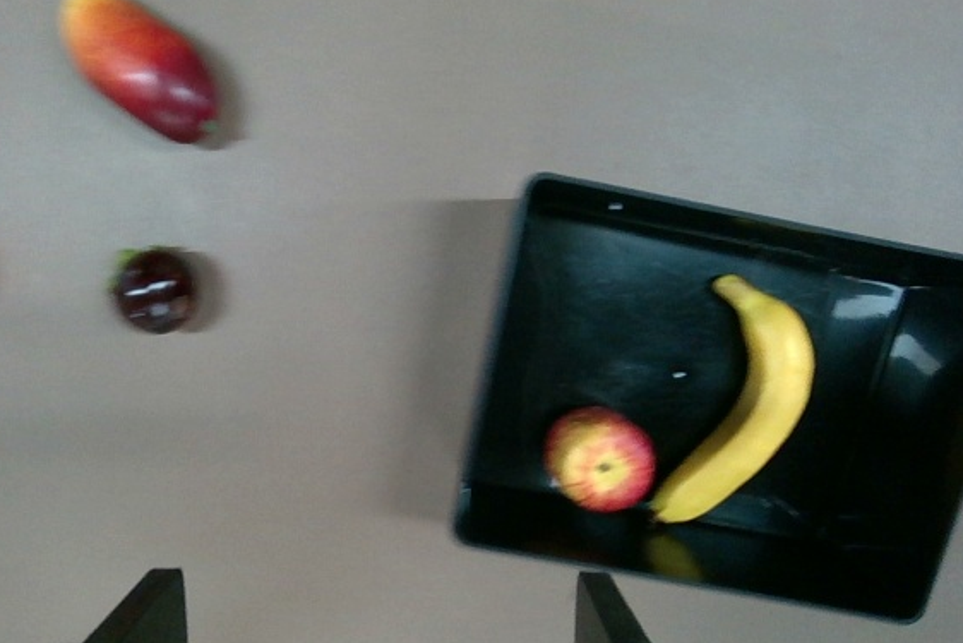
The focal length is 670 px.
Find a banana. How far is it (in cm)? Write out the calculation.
Location: (771, 400)
Edge pixels: (714, 506), (772, 298)
Apparent span = √((772 - 714)² + (506 - 298)²) = 216 px
True span ≈ 15.8 cm
Distance from the camera = focal length · true span / apparent span = 670 · 15.8 / 216 = 49.0 cm
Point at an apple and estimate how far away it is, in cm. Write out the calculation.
Location: (600, 458)
Edge pixels: (551, 427), (648, 491)
Apparent span = √((648 - 551)² + (491 - 427)²) = 116 px
True span ≈ 8.1 cm
Distance from the camera = focal length · true span / apparent span = 670 · 8.1 / 116 = 46.8 cm
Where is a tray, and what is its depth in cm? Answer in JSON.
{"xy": [612, 321], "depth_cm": 50.6}
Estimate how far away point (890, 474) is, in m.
0.487
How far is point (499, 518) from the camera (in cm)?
48.2
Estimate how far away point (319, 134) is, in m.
0.485
